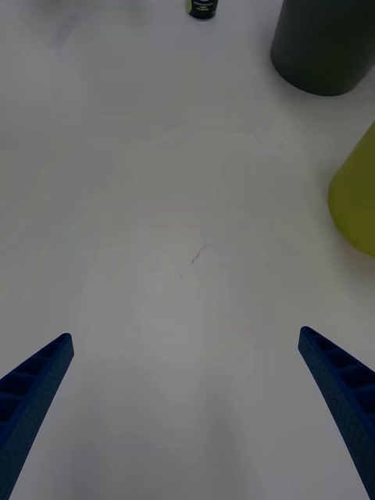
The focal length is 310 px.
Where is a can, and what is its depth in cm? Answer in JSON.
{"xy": [202, 8], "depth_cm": 51.2}
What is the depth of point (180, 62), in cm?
47.9
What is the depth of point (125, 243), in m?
0.352
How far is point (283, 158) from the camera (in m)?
0.432
